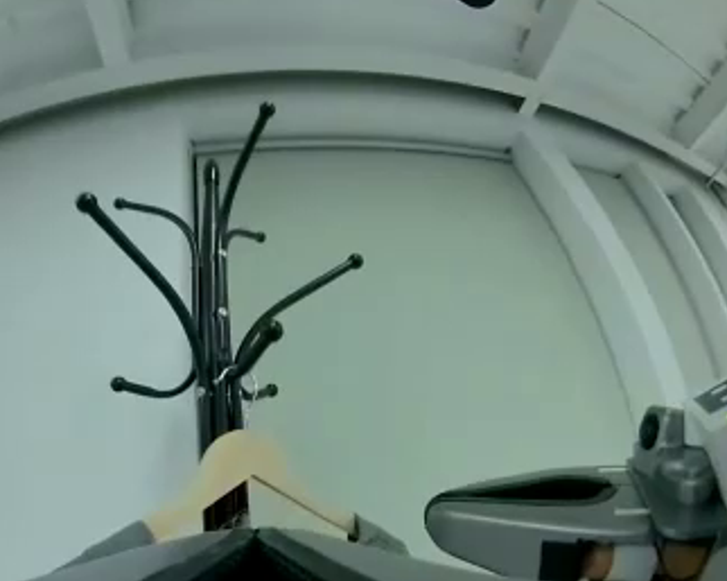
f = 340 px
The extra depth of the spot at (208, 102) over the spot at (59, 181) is 0.357 m.
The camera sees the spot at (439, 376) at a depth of 1.070 m.
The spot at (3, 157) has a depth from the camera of 0.896 m.
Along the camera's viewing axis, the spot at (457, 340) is 1.159 m out.
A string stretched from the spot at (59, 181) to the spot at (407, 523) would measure 1.567 m.
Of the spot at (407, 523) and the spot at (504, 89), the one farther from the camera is the spot at (504, 89).
